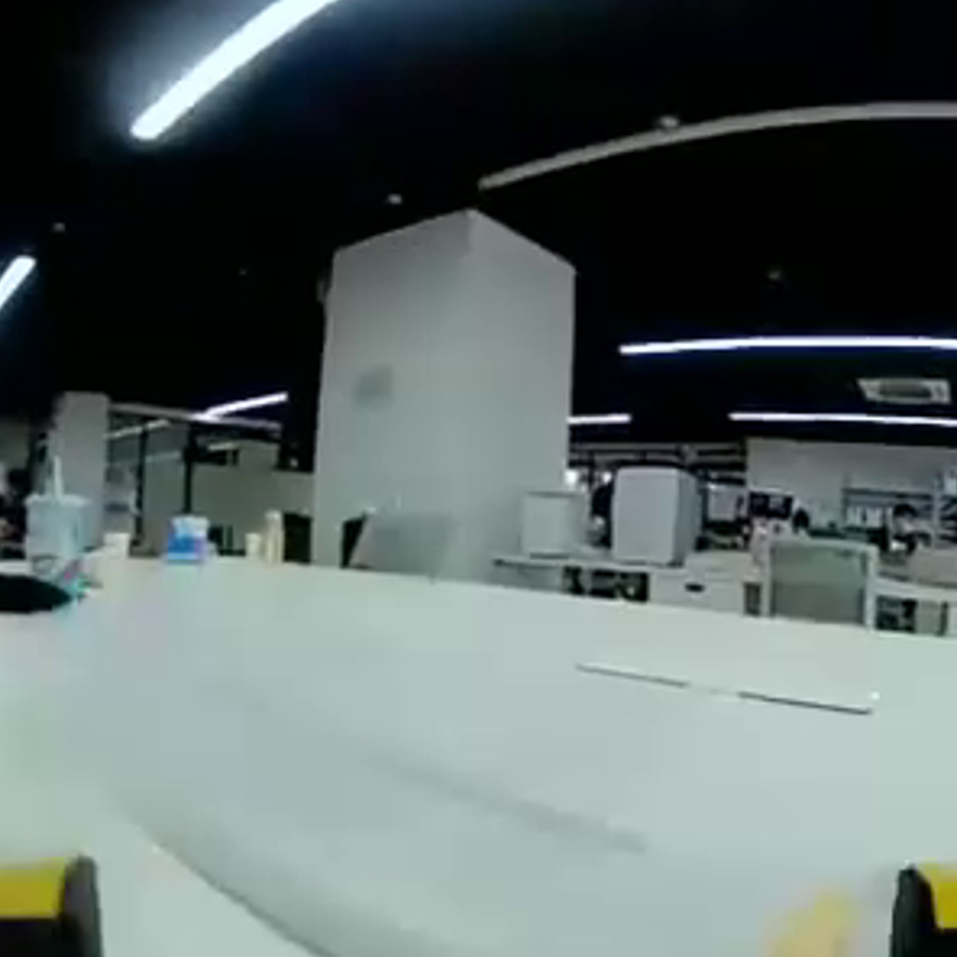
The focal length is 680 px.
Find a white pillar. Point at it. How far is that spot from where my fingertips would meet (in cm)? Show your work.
Where the fingertips would meet: pixel (543, 859), depth ≈ 12.8 cm
White pillar: pixel (447, 315), depth ≈ 336.6 cm
Ahead = object depth − fingertip depth = 336.6 − 12.8 = 323.8 cm
Right of the fingertips ≈ -21.5 cm
Down from the fingertips ≈ -144.6 cm
Straight-line distance = √(ahead² + right² + down²) = √(323.8² + (-21.5)² + (-144.6)²) = 355.3 cm
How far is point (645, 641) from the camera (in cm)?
84.3
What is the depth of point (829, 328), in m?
4.357
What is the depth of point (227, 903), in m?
0.218
